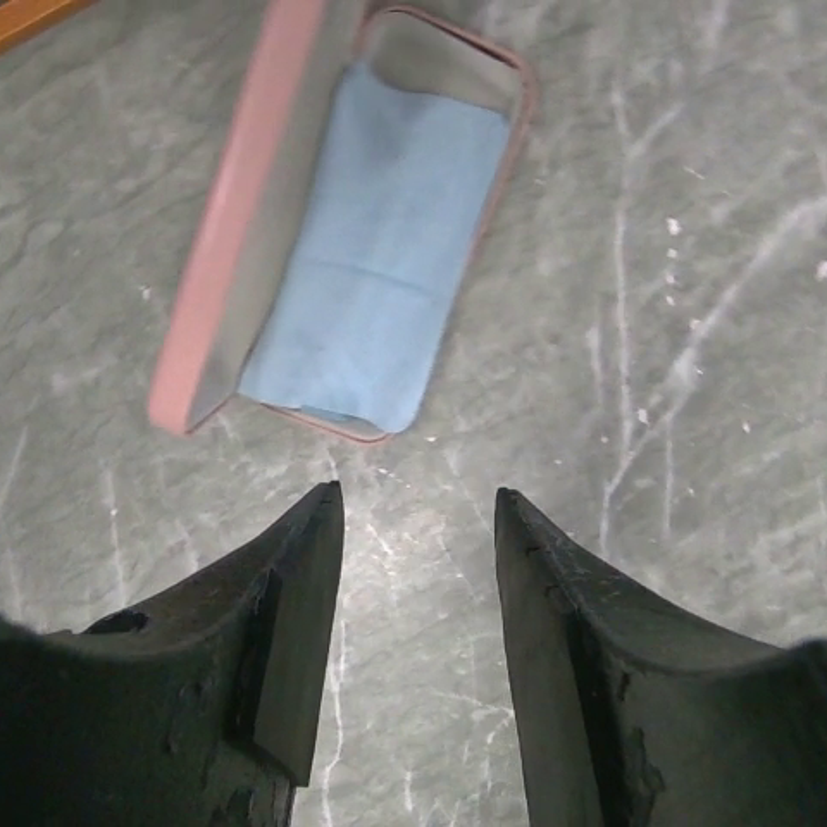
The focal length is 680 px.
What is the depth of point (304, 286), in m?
0.286
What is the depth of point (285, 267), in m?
0.282
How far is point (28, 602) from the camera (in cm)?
32.6
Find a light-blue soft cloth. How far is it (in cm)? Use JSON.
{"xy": [409, 162], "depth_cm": 27.4}
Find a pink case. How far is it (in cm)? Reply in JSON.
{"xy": [312, 38], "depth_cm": 18.4}
